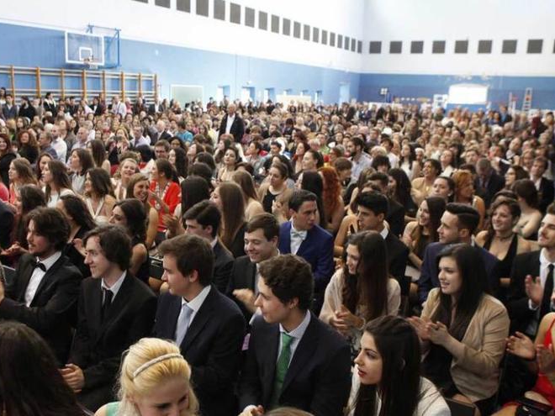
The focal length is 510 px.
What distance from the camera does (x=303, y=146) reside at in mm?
7971

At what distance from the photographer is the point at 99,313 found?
3.01 meters

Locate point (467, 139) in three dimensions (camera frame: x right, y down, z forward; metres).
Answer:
(4.03, -1.46, 11.10)

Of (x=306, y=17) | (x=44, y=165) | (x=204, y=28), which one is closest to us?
(x=44, y=165)

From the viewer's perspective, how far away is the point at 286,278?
2494 millimetres

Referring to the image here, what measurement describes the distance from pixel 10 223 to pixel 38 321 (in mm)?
1902

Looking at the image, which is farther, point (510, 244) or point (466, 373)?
point (510, 244)

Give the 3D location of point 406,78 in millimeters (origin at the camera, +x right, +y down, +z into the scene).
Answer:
(8707, -8766, 35154)

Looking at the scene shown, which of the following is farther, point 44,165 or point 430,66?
point 430,66

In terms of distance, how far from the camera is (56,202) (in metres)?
5.23

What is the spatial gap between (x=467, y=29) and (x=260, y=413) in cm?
3457

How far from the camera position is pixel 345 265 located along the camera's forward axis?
3387mm

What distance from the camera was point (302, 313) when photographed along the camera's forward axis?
2559 millimetres

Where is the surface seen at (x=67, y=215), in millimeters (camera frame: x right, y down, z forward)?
(-1695, 61, 4046)

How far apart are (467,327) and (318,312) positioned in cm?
134

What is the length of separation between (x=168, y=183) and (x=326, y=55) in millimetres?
28200

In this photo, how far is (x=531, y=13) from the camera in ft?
100

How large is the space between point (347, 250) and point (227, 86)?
21575 mm

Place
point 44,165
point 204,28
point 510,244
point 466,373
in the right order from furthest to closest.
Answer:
point 204,28 > point 44,165 > point 510,244 > point 466,373

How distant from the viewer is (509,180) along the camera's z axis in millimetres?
6426

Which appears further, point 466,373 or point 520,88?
point 520,88

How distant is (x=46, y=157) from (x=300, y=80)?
2508 centimetres

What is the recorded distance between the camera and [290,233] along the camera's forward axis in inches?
169
